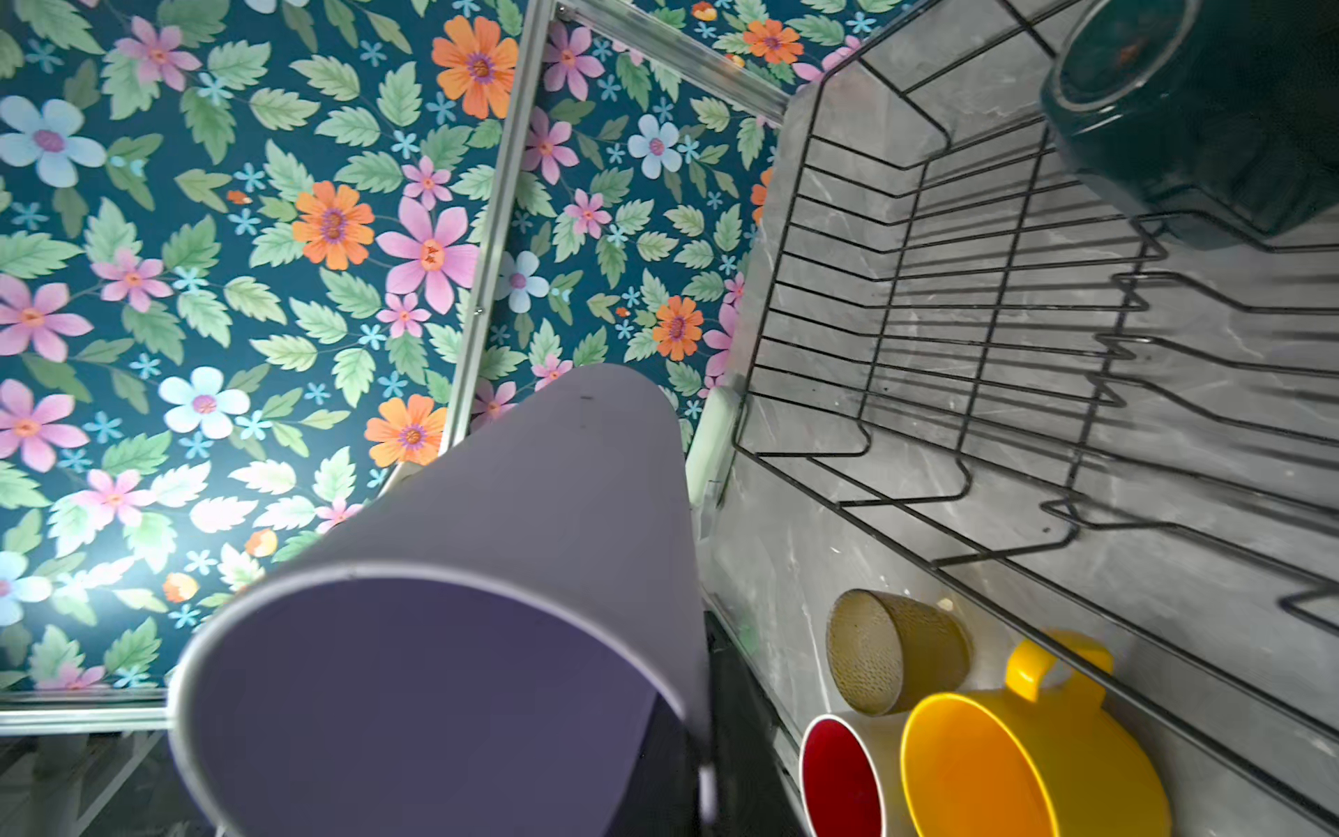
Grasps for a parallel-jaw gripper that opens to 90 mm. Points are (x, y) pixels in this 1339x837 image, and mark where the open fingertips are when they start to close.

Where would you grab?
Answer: [[1104, 339], [1187, 252]]

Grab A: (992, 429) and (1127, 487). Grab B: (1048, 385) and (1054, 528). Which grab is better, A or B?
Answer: A

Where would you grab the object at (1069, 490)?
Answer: [[999, 442], [1121, 476]]

